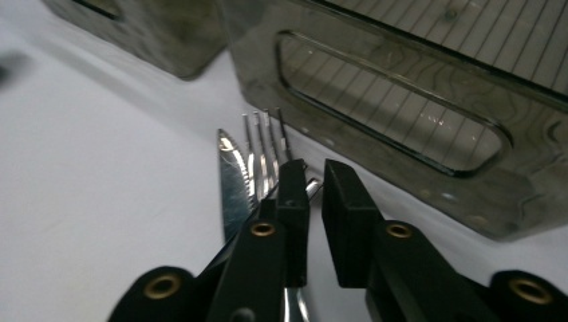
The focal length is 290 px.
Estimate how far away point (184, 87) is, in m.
0.176
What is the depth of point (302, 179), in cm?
8.5
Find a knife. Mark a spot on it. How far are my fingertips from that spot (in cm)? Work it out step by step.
Where the fingertips would meet: at (306, 178), depth: about 11.2 cm
Knife: at (237, 201), depth: about 13.9 cm
Forward = object depth - fingertip depth = 13.9 - 11.2 = 2.7 cm
Right of the fingertips: about -3.1 cm
Down from the fingertips: about 1.3 cm
Total distance = sqrt(forward^2 + right^2 + down^2) = sqrt(2.7^2 + (-3.1)^2 + 1.3^2) = 4.3 cm
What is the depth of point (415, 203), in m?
0.134
